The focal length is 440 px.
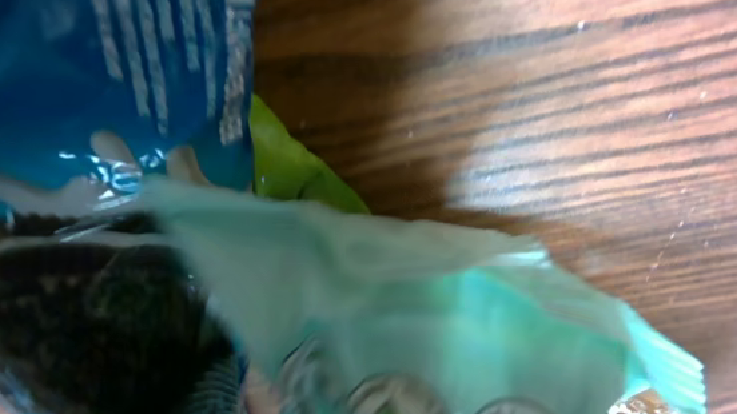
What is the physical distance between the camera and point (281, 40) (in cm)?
8.1

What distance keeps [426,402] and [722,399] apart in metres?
0.15

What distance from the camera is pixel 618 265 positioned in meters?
0.12

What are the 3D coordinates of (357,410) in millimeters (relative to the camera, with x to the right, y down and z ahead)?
(-2, 36, 77)

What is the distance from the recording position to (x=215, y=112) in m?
0.07

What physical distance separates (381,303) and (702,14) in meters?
0.08

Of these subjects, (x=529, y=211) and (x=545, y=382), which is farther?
(x=529, y=211)

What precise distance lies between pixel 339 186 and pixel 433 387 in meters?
0.05

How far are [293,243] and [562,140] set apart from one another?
2.42 inches

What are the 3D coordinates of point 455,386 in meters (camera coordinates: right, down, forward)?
(0.015, 0.031, 0.074)

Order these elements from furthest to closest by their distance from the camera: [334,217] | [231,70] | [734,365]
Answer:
[734,365] → [334,217] → [231,70]

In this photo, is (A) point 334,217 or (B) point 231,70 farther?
(A) point 334,217

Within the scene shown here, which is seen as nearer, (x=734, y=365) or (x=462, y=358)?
(x=462, y=358)

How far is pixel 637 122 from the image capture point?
9.2cm

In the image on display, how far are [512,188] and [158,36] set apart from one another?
78 mm

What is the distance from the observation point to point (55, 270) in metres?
0.06

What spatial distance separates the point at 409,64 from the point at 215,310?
0.191 ft

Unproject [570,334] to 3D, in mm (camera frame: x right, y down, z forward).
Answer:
(38, 24, 81)

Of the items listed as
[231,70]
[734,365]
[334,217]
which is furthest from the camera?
[734,365]

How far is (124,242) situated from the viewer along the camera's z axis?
66 mm

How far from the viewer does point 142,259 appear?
6.7 centimetres

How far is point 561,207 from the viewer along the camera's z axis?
0.10 meters

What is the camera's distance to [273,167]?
0.292 feet
